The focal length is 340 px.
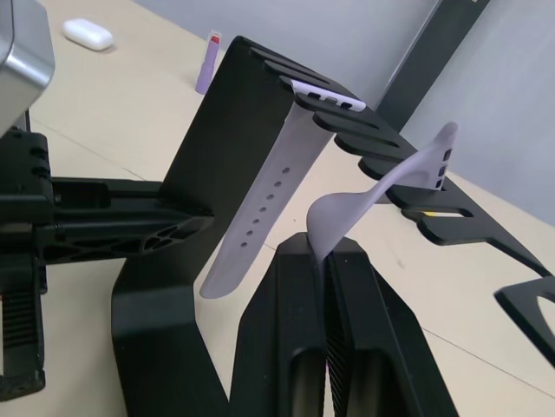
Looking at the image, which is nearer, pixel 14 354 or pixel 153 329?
pixel 14 354

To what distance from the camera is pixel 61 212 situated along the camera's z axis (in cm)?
11.8

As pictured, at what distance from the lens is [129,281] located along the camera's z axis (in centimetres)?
19.9

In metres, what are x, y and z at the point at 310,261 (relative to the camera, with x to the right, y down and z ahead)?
(0.007, 0.012, 0.074)

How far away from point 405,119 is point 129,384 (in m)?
0.779

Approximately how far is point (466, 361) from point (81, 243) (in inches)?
12.70

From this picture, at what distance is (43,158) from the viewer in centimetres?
11.9

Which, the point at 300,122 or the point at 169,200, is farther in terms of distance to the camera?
the point at 169,200

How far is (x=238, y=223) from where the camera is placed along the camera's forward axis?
13.1 centimetres

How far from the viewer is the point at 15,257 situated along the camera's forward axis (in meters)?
0.111

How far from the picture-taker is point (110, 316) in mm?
211

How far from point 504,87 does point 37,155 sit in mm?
858

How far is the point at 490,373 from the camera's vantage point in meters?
0.298

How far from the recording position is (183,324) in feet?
0.705

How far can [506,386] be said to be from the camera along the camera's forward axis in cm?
29.5

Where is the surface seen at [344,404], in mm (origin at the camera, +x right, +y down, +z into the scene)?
(13, 37, 64)

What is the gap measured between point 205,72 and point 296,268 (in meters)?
0.448

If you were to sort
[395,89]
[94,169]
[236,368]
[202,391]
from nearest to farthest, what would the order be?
[236,368] → [202,391] → [94,169] → [395,89]

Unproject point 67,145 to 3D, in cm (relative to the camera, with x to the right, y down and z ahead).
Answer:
(-19.1, -5.5, 30.5)

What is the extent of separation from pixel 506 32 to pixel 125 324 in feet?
2.731

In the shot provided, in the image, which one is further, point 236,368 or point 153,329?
point 153,329

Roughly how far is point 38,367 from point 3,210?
0.167 feet

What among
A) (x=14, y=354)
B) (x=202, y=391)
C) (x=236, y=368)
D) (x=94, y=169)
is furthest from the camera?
(x=94, y=169)
